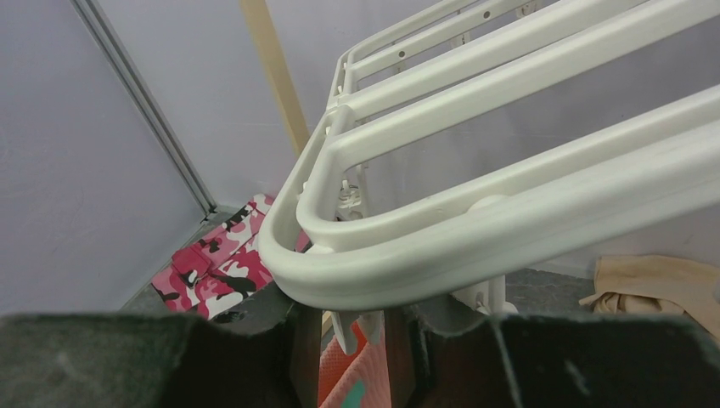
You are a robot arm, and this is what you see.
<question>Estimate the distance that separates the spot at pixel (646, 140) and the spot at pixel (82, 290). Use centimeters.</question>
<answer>~93.2 cm</answer>
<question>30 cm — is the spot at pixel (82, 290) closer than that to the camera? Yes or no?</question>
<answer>no</answer>
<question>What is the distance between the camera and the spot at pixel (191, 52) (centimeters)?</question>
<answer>~67.0 cm</answer>
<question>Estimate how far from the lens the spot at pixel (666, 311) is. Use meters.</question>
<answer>~0.431 m</answer>
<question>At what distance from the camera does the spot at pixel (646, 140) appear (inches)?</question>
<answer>~3.5 in</answer>
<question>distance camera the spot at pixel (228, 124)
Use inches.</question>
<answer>~29.7 in</answer>
